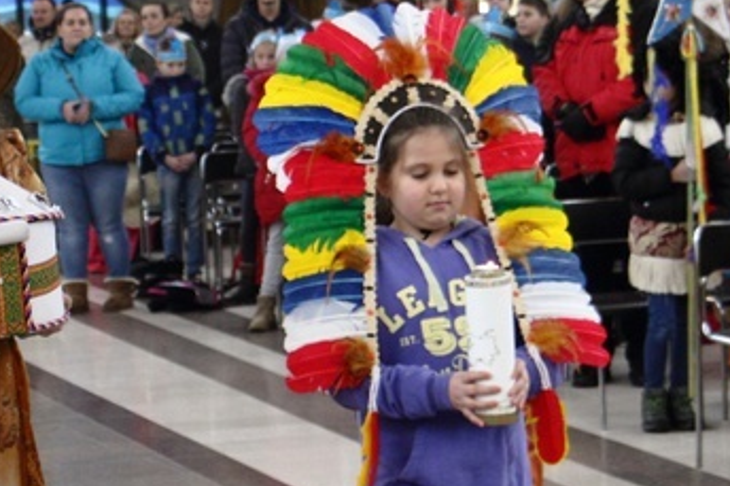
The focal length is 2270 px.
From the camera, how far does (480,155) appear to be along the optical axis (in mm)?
4597

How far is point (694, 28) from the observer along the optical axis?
8812 millimetres

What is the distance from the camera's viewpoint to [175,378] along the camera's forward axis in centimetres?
1065

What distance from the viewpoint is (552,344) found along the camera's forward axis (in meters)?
4.52

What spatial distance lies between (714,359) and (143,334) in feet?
10.6

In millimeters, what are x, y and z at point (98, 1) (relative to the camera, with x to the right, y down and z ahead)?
(-3582, -3255, 30670)

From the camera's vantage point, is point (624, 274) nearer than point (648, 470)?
No

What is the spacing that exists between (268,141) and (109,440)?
472 cm

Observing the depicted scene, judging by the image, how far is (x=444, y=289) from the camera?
4442 millimetres

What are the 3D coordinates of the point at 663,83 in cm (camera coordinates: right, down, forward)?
(119, -63, 899)

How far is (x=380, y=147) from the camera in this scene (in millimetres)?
4524

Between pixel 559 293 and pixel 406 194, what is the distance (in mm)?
395

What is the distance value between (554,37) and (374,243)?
221 inches

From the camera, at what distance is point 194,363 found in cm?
1106

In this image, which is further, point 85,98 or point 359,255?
point 85,98

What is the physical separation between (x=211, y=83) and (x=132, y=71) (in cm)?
365

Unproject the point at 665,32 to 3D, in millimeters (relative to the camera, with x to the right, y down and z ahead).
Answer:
(1176, -823, 8862)

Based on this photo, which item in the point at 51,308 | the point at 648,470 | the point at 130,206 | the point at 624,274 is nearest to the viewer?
the point at 51,308

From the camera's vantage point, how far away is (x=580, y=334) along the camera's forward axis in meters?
4.55

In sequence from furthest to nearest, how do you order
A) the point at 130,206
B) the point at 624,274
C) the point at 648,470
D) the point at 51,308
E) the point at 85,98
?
the point at 130,206
the point at 85,98
the point at 624,274
the point at 648,470
the point at 51,308

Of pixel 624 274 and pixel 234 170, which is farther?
pixel 234 170

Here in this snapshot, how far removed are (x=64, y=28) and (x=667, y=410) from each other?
5070mm

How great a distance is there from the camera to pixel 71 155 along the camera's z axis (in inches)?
498
